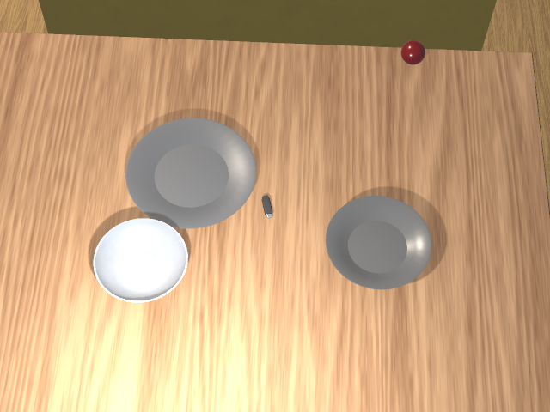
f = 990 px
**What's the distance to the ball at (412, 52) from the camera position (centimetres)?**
171

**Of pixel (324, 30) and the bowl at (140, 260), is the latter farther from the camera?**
No.

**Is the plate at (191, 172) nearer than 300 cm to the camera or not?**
Yes.

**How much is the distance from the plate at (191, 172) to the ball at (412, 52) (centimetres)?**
44

